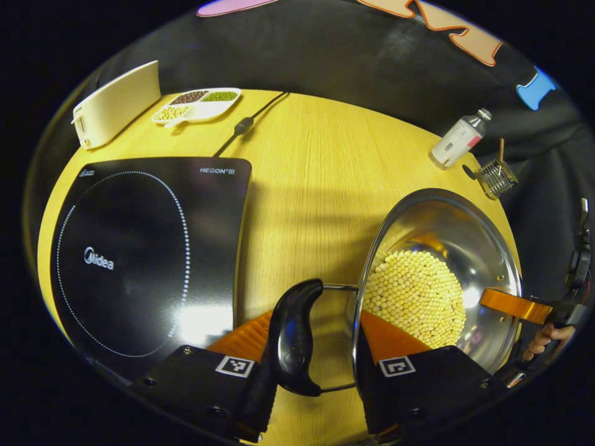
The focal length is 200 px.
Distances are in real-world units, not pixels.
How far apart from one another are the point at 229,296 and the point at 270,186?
15.0cm

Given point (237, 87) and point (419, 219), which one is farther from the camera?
point (237, 87)

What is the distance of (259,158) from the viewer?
243mm

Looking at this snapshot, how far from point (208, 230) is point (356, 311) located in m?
0.116

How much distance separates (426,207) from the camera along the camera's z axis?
0.154 metres

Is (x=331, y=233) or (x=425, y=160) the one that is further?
(x=425, y=160)

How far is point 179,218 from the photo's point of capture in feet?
0.443

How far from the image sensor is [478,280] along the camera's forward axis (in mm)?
165

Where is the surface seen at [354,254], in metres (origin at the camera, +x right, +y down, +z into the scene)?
(0.060, 0.039, 0.201)

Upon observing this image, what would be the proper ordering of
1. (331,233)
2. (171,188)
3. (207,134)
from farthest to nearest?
(207,134) > (331,233) > (171,188)

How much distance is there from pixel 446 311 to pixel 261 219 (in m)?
0.249

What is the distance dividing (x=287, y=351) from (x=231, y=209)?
117 mm

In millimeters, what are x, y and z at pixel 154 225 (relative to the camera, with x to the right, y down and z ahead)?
(-116, 1, 129)

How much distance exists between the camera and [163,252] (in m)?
0.121

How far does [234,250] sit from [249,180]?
70 mm

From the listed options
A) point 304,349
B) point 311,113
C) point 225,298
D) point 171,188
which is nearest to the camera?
point 304,349

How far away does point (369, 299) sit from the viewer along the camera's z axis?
0.165 m

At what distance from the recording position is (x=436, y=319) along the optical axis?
15.6 centimetres

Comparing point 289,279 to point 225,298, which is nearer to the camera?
point 225,298

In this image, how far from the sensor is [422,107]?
1.104ft

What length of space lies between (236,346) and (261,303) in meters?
0.082

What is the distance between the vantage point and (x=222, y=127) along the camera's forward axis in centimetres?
26.4

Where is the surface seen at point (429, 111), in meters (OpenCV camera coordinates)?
(0.325, -0.330, 0.342)
